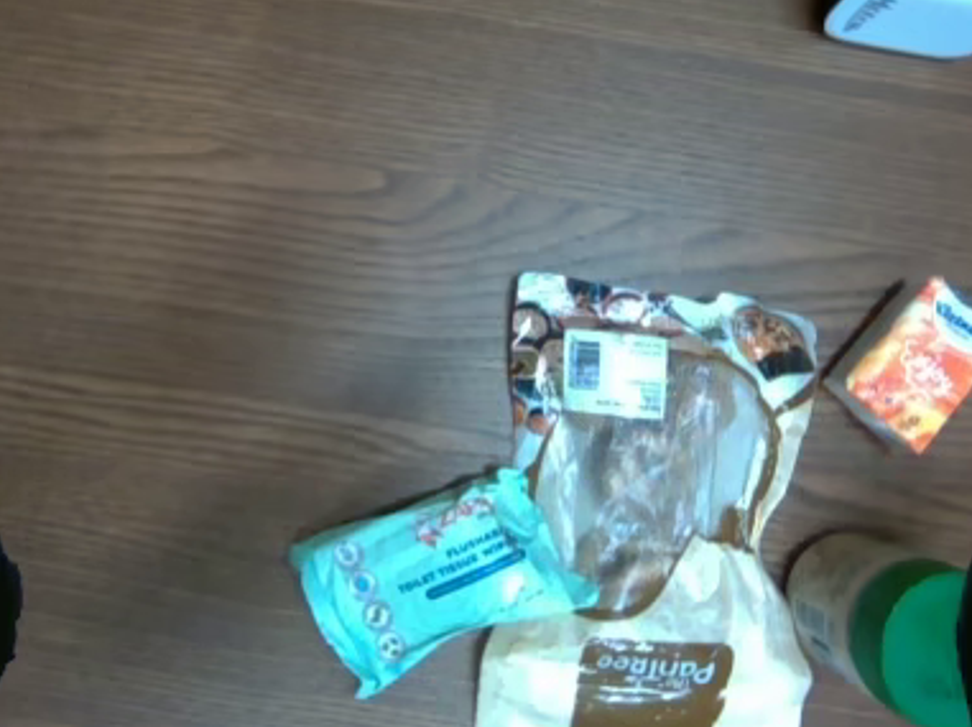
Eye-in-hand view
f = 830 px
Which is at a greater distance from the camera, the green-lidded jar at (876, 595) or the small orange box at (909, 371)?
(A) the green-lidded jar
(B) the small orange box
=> (B) the small orange box
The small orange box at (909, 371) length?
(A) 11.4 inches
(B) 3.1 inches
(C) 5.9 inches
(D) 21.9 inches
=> (B) 3.1 inches
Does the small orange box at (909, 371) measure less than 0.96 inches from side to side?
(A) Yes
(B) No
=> (B) No
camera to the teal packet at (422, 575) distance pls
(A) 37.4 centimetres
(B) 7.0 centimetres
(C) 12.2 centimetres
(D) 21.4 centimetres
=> (A) 37.4 centimetres
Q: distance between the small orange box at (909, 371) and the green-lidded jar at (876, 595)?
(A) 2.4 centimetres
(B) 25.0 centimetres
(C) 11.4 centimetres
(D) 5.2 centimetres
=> (C) 11.4 centimetres
